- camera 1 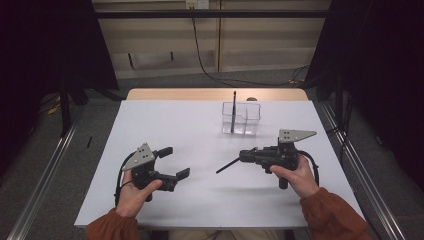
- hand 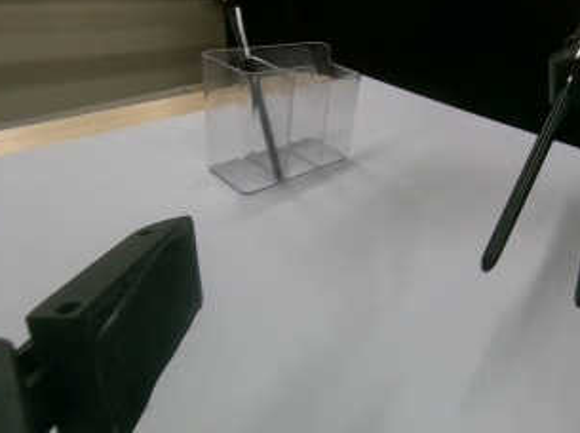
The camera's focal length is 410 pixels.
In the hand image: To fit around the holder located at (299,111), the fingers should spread 13 centimeters.
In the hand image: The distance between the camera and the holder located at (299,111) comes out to 33 centimeters.
